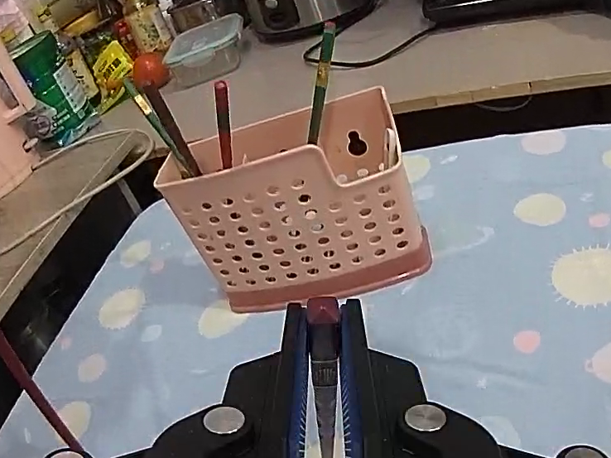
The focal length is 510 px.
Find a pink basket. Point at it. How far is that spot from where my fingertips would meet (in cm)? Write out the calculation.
Where the fingertips would meet: at (329, 334), depth: about 12.9 cm
Pink basket: at (296, 221), depth: about 38.5 cm
Ahead = object depth - fingertip depth = 38.5 - 12.9 = 25.6 cm
Right of the fingertips: about -2.3 cm
Down from the fingertips: about -1.5 cm
Straight-line distance = sqrt(ahead^2 + right^2 + down^2) = sqrt(25.6^2 + (-2.3)^2 + (-1.5)^2) = 25.7 cm
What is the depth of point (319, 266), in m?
0.41
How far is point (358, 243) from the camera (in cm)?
39.9
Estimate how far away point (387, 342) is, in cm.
36.8
